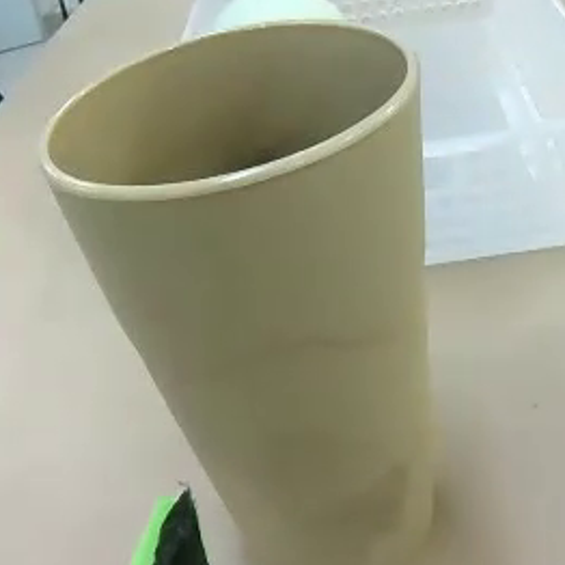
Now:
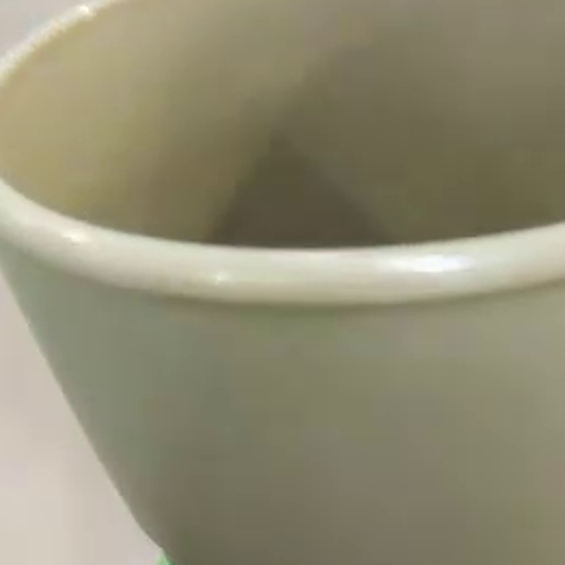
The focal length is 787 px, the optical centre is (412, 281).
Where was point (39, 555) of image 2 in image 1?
[5, 312]
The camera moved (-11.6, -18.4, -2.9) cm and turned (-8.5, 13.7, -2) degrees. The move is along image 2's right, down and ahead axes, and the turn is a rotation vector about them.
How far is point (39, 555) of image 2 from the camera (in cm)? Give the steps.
Same point in image 1: (5, 312)
Lens distortion: too large to triangulate
Estimated depth ~ 35.1 cm
